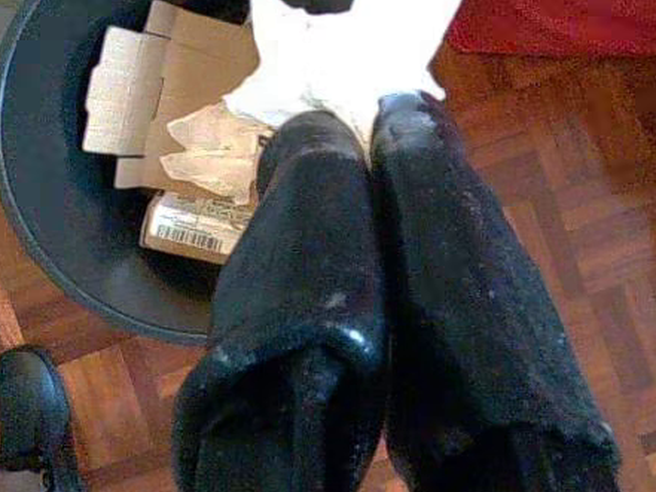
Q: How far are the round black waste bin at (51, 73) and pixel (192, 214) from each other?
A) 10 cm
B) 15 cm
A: B
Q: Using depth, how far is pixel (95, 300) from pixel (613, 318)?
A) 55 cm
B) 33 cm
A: A
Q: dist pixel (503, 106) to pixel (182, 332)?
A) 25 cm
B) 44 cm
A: B
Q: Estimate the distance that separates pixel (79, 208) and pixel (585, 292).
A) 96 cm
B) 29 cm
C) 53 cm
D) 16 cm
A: C
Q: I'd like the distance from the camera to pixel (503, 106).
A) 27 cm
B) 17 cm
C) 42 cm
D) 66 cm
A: D
